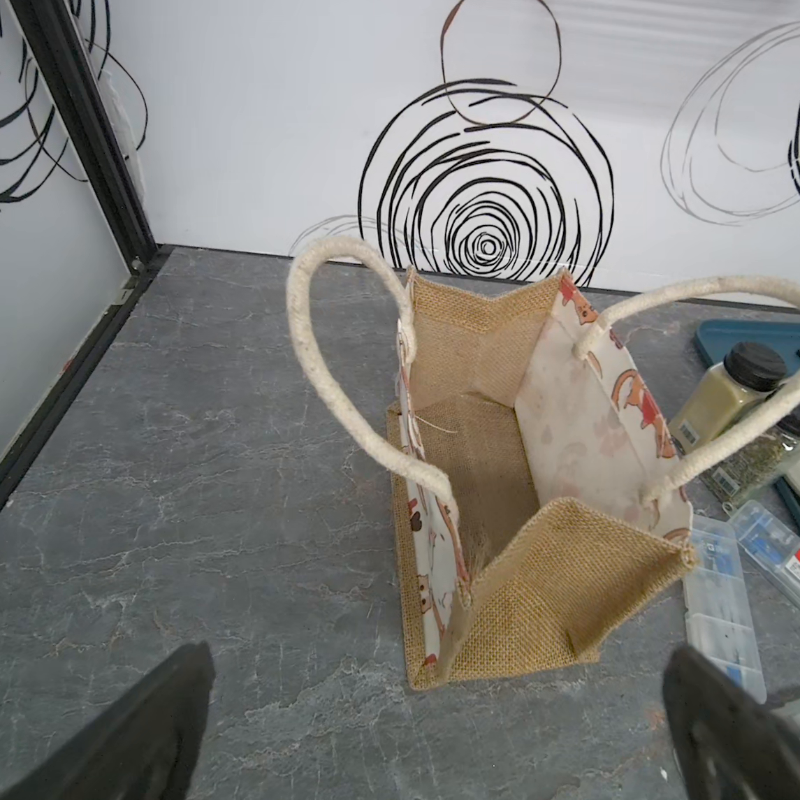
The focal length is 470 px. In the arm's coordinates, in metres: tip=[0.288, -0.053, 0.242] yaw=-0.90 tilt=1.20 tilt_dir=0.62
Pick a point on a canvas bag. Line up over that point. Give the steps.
Canvas bag: at (527, 438)
Going straight down, the gripper lands at: (388, 779)
Gap right in the picture ≈ 0.105 m
Gap up in the picture ≈ 0.217 m
Picture right, in the arm's axes = (cos(yaw), sin(yaw)) = (cos(-0.90), sin(-0.90)) = (0.622, -0.783)
Picture up, in the arm's axes = (-sin(yaw), cos(yaw)) = (0.783, 0.622)
Move = gap right × picture right + gap up × picture up = 0.105 × (0.622, -0.783) + 0.217 × (0.783, 0.622) = (0.235, 0.053) m
Target = tip + move = (0.288, -0.053) + (0.235, 0.053) = (0.523, 0.000) m
Distance to move = √(0.235² + 0.053²) = 0.241 m
Lined up already (within 0.02 m)? 0.241 ≥ 0.02, so no
